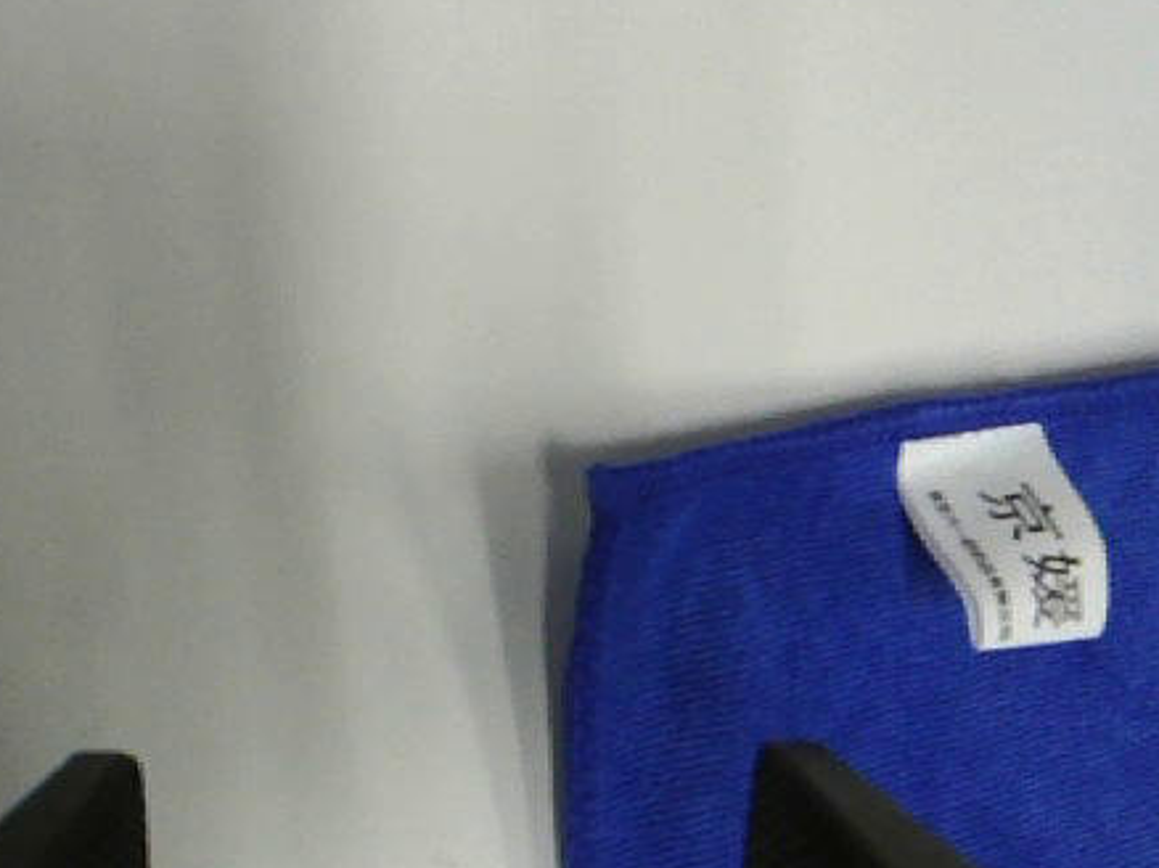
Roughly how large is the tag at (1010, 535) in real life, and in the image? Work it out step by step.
Physical span: about 3.3 cm
Opposite edges: (960, 435), (1063, 641)
Span in the image = sqrt((1063 - 960)^2 + (641 - 435)^2) = 230 px
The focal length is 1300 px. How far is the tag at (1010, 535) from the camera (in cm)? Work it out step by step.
Distance from the camera = focal length * physical span / span in the image = 1300 * 3.3 / 230 = 18.7 cm
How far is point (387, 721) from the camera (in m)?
0.17
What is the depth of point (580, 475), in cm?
18.1
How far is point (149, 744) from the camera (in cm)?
16.3
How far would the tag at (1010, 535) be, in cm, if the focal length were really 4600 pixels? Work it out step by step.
Distance from the camera = focal length * physical span / span in the image = 4600 * 3.3 / 230 = 66.0 cm
